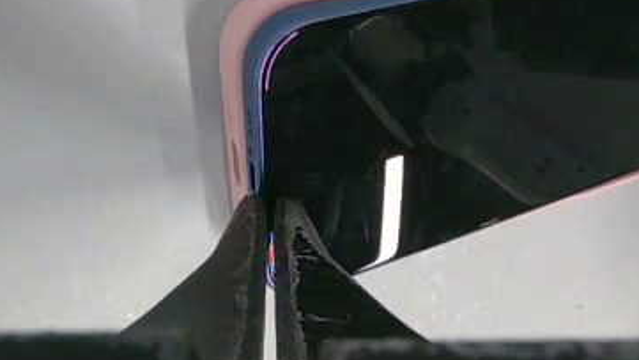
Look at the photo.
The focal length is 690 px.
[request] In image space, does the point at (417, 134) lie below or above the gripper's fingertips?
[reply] above
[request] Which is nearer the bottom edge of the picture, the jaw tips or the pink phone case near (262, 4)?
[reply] the jaw tips
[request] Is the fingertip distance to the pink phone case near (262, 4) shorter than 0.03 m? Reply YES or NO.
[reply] NO
